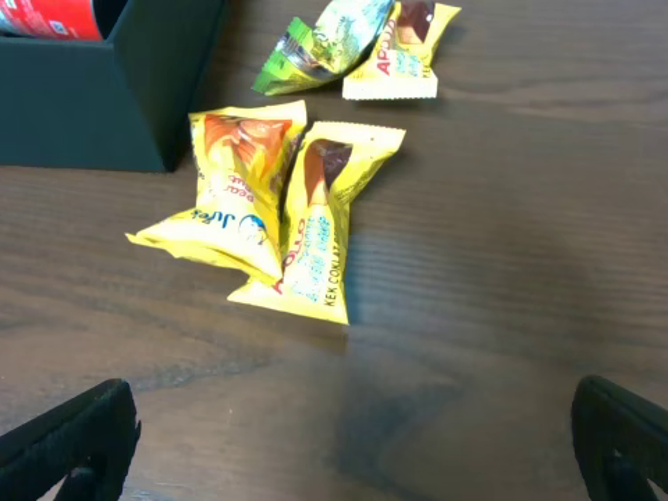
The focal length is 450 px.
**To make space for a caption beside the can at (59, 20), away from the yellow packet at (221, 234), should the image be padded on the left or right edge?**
Left.

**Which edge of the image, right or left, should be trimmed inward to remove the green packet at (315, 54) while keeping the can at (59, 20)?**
Right.

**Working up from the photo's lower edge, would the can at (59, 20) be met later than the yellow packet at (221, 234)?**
Yes.

